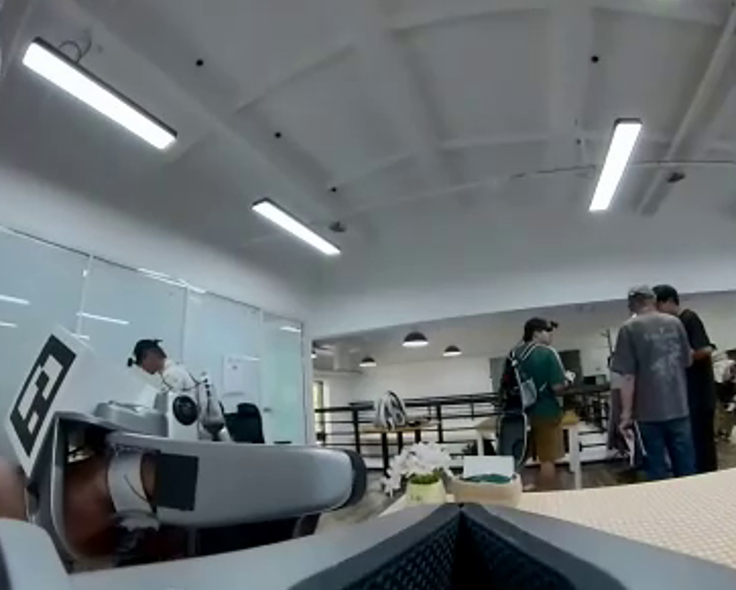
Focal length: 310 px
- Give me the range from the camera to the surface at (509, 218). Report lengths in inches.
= 162.1
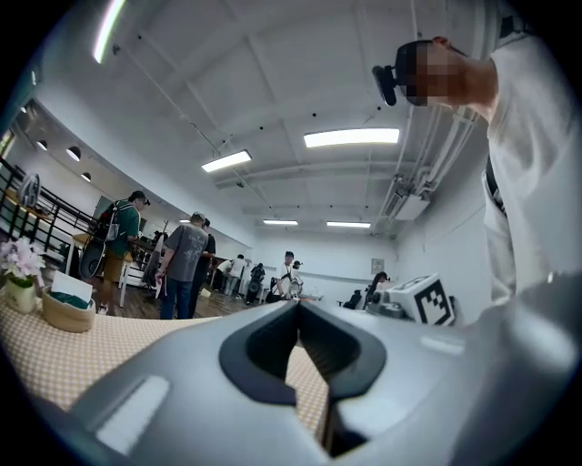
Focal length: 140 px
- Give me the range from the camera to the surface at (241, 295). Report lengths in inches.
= 183.9
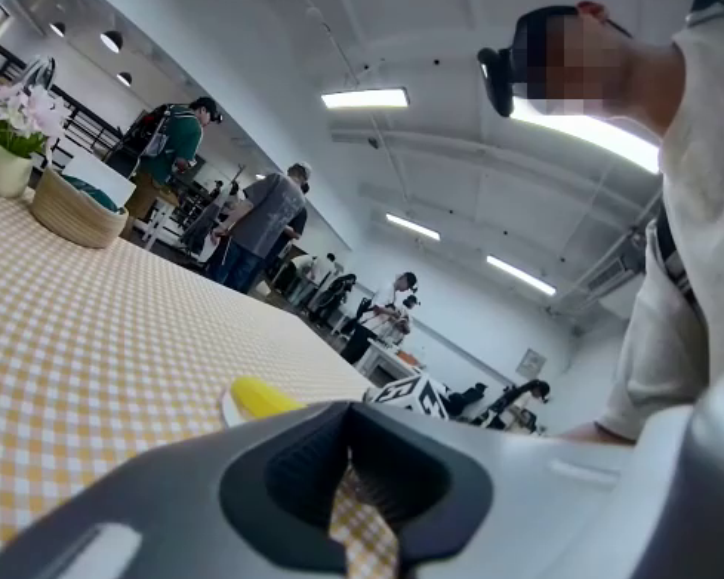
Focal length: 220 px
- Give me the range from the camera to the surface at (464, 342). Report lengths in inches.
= 170.9
